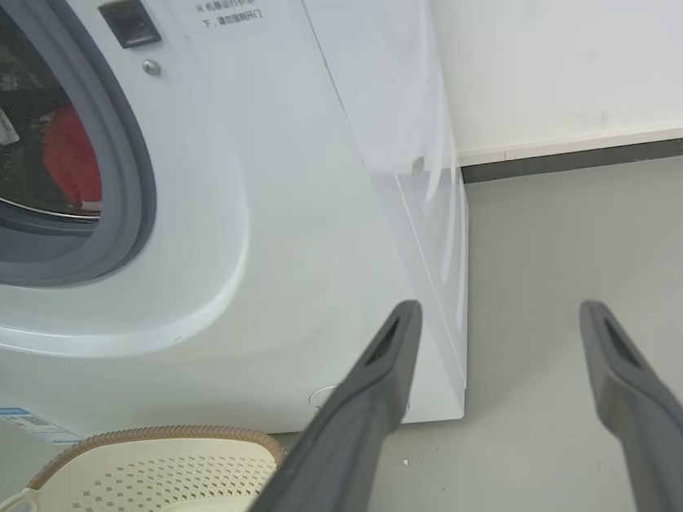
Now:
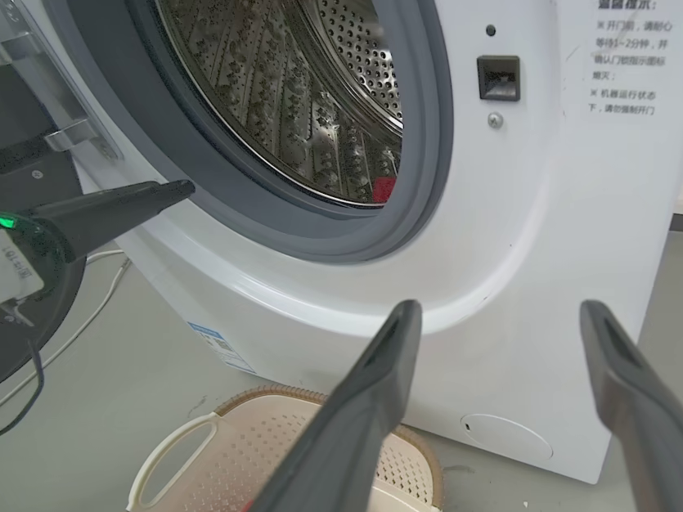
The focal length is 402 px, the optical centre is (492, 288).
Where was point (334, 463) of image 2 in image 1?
on the gripper
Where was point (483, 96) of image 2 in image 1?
[125, 44]
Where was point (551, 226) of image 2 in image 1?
[250, 161]
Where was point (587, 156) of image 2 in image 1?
[235, 76]
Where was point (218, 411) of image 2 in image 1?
[32, 485]
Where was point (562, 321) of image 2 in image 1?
[324, 259]
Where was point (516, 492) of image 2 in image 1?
[396, 456]
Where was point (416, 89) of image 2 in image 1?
[64, 60]
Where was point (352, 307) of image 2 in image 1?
[138, 323]
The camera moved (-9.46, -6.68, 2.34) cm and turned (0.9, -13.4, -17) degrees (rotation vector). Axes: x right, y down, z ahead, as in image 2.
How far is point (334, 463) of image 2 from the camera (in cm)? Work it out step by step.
In image 1: it moves with the camera, so can't triangulate
Estimated depth ≈ 6.5 cm
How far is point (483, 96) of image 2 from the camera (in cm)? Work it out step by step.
In image 1: (125, 44)
Lens distortion: too large to triangulate
Estimated depth ≈ 22.0 cm
